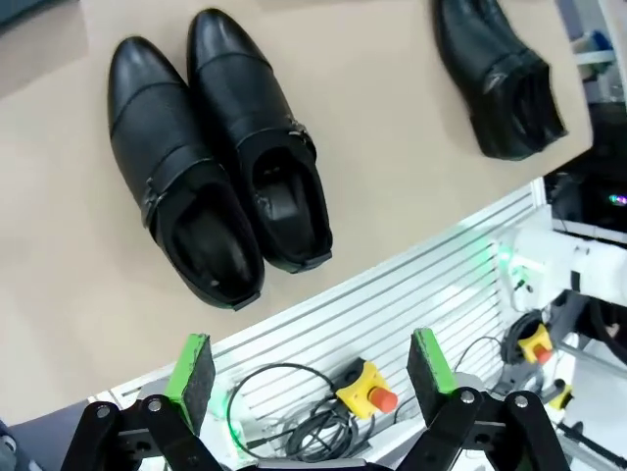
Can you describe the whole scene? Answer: Black dress shoes rest on a tan tabletop, with a pair on the left and more black footwear at the upper right. Below the table edge are a ridged light-coloured metal surface, coiled black cables, yellow boxes with red buttons and some white equipment. Two dark gripper fingers with green edges reach in from the bottom of the view.
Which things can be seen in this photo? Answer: Black shoes, a tan tabletop, a gripper with green-edged fingers, yellow boxes with red buttons, cables, a ridged metal surface and white equipment are in view.
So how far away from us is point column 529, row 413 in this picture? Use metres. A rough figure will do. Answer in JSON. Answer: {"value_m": 0.08}
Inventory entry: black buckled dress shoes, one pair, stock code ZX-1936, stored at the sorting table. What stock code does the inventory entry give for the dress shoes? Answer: ZX-1936
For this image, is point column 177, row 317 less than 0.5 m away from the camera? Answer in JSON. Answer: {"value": true}
